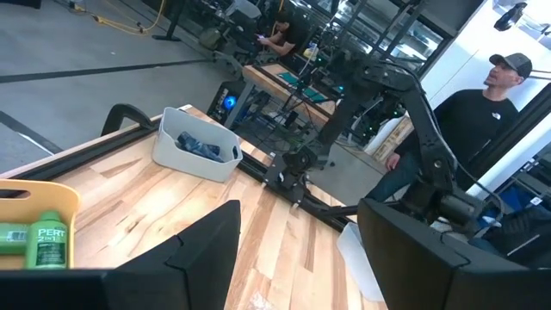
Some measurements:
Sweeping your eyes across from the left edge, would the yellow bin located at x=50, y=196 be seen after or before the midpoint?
before

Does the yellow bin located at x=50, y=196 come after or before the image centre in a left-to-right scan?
before

